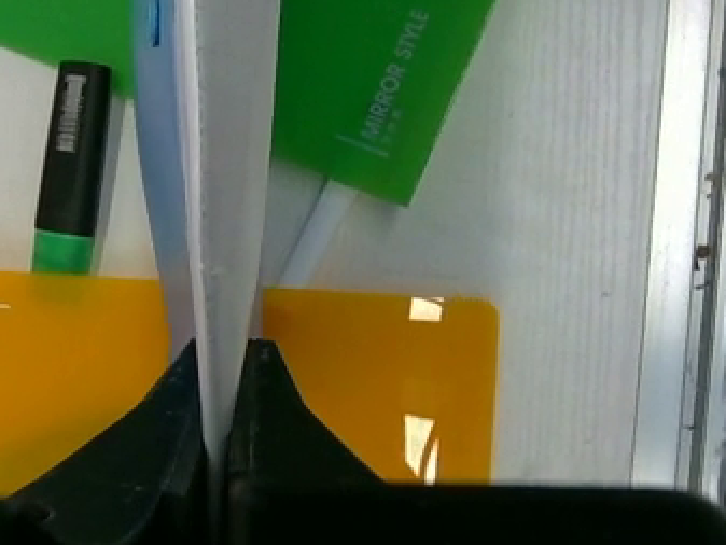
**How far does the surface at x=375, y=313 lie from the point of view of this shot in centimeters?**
34.3

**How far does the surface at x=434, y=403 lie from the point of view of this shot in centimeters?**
33.7

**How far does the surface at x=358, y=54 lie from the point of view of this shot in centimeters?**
33.7

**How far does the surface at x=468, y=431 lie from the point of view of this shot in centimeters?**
33.5

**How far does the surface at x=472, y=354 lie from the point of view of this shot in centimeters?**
33.9

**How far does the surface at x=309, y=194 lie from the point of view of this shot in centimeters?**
35.1

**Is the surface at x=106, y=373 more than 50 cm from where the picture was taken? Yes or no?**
no

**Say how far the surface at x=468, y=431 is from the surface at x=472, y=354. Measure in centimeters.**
3.0

